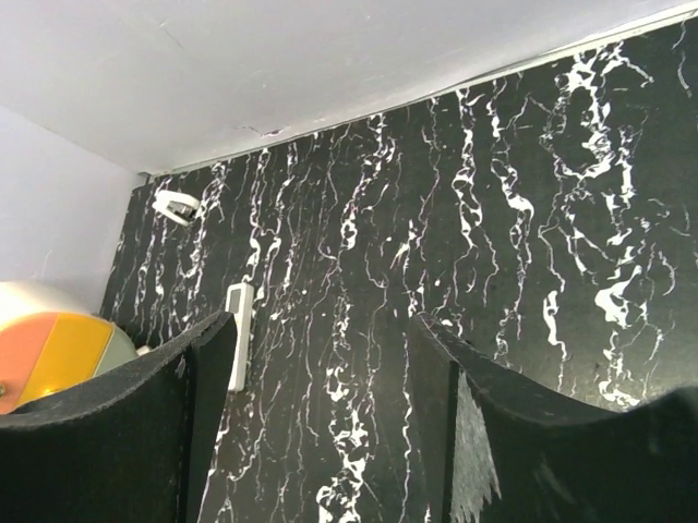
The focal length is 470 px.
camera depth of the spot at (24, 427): 5 centimeters
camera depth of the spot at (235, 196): 78 centimeters
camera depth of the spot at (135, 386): 8 centimeters
